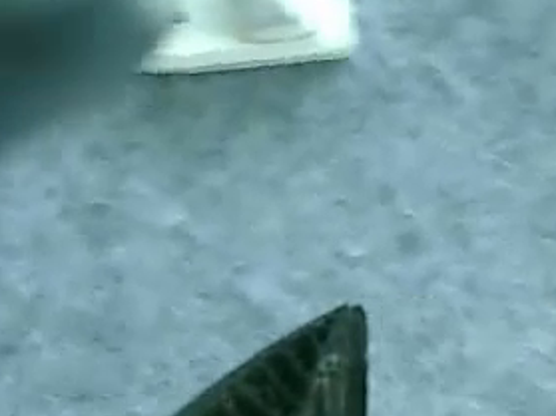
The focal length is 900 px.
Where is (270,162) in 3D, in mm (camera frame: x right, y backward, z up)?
(-2, -182, 9)

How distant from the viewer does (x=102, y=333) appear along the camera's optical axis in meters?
0.19

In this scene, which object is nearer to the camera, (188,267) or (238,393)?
(238,393)

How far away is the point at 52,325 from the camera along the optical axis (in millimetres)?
192

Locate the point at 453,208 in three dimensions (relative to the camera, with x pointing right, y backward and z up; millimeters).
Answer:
(35, -177, 0)

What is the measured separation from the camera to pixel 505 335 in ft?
0.58

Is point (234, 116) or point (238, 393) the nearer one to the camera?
point (238, 393)

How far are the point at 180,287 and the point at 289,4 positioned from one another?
0.203ft

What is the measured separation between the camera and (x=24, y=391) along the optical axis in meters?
0.19

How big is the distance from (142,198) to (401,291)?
0.180ft

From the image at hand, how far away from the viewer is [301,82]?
7.09 inches

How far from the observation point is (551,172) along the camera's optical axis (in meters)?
0.17

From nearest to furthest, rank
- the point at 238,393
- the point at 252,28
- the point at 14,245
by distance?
1. the point at 238,393
2. the point at 252,28
3. the point at 14,245

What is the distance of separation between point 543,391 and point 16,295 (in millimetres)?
107

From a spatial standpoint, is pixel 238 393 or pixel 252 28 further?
pixel 252 28

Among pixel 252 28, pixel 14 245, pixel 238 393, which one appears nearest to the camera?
pixel 238 393

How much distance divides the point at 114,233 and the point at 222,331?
0.095 ft

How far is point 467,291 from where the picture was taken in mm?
178

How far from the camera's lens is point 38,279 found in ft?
0.63

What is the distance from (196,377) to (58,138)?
5.5cm

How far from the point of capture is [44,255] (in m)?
0.19

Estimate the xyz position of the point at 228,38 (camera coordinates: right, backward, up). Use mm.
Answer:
(-9, -172, 32)

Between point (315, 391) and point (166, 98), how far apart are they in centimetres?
9.4
